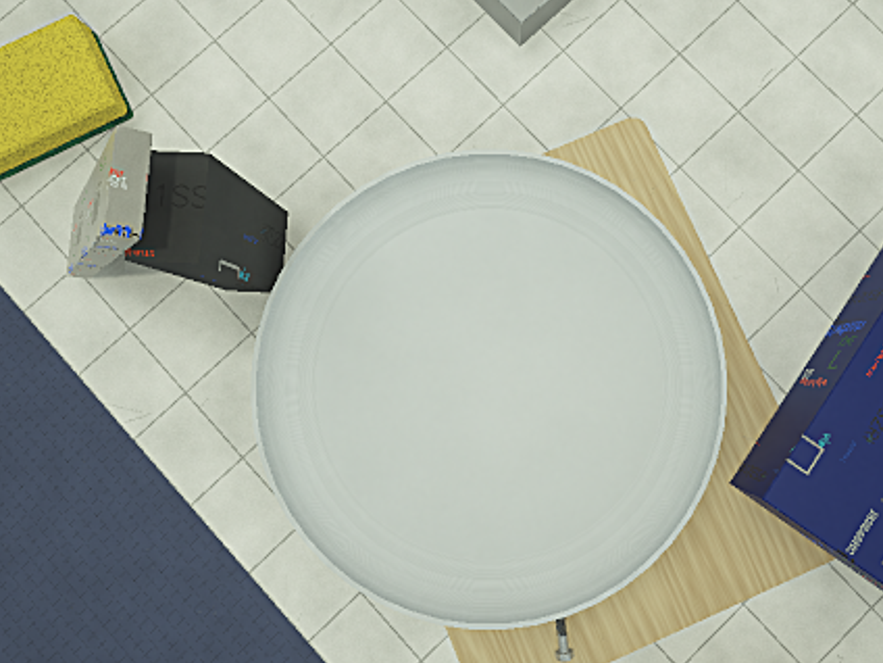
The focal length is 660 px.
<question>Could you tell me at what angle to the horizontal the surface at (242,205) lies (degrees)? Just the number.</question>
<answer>90</answer>
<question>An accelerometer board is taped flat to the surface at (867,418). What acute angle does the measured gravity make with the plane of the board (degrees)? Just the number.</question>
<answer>90</answer>
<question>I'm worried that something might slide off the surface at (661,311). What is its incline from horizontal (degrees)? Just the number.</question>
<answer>21</answer>
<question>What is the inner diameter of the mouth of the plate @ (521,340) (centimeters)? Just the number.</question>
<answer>26</answer>
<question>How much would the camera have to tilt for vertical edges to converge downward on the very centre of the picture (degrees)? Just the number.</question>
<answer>6</answer>
